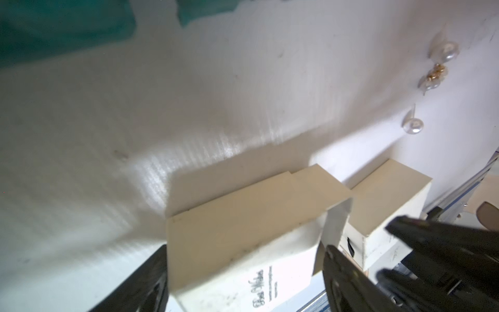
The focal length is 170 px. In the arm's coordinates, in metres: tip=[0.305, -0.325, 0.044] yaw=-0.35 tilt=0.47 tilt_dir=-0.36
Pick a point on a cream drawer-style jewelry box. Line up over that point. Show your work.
Cream drawer-style jewelry box: pixel (238, 229)
Where the gripper would land: (247, 252)
Offset right in the picture ≈ -0.004 m
Offset up in the picture ≈ 0.017 m
Picture right, in the arm's axes = (cos(yaw), sin(yaw)) = (cos(-0.35), sin(-0.35)) = (0.939, -0.343)
Picture up, in the arm's axes = (-sin(yaw), cos(yaw)) = (0.343, 0.939)
Move = offset right × picture right + offset up × picture up = -0.004 × (0.939, -0.343) + 0.017 × (0.343, 0.939) = (0.002, 0.017) m
Goal = tip + move = (0.305, -0.325) + (0.002, 0.017) = (0.307, -0.308) m
Length of the move = √(0.002² + 0.017²) = 0.017 m
Already lined up (within 0.02 m)? 0.017 < 0.02, so yes
